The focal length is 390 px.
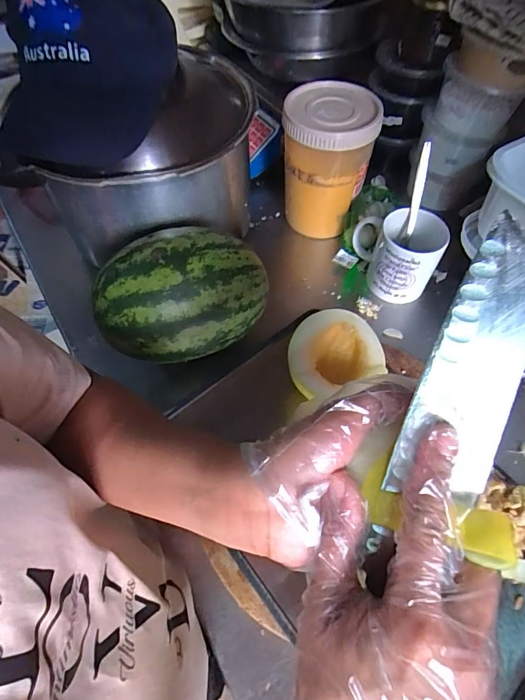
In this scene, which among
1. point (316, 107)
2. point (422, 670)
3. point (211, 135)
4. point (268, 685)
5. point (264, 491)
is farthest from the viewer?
point (316, 107)

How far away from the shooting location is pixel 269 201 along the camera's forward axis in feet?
2.078

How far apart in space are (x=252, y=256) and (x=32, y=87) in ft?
0.862

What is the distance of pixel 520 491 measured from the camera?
0.341m

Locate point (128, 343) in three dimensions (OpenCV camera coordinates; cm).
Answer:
(-13.2, -0.8, 39.1)

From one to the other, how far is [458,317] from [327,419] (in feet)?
0.253

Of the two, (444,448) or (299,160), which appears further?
(299,160)

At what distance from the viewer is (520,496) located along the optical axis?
339 millimetres

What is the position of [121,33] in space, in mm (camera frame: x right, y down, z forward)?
(-145, -327, 394)

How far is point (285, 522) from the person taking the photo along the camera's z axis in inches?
7.27

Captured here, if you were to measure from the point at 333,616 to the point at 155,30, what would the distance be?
20.97 inches

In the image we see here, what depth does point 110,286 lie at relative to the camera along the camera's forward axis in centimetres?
37.5

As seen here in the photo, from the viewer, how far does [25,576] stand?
16.8 centimetres

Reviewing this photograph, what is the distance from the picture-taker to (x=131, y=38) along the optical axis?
0.399 metres

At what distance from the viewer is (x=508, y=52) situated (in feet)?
1.390

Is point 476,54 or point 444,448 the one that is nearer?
point 444,448

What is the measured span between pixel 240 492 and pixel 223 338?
0.769ft

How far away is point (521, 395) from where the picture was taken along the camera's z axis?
0.459 metres

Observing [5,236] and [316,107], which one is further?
[5,236]

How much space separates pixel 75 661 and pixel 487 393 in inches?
9.37

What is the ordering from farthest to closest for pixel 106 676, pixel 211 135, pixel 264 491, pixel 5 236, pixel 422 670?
pixel 5 236 > pixel 211 135 > pixel 106 676 > pixel 264 491 > pixel 422 670

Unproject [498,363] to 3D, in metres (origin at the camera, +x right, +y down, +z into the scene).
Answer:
(0.103, 0.006, 0.169)

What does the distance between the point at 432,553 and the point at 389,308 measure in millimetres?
399
